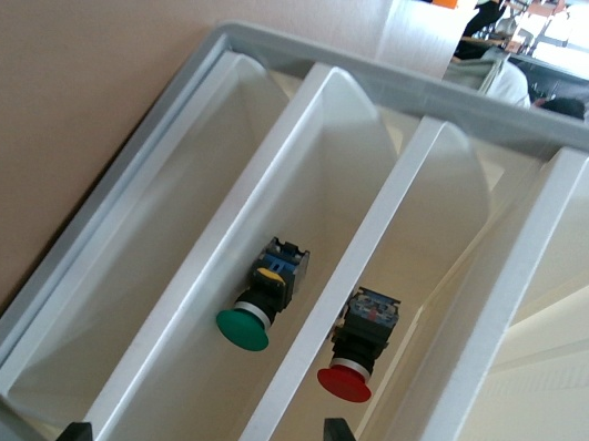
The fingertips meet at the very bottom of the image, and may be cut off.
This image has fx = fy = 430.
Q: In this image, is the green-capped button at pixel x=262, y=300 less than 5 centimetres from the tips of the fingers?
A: No
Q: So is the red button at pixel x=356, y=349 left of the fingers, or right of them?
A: Right
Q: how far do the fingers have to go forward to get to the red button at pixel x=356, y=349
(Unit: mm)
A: About 134 millimetres
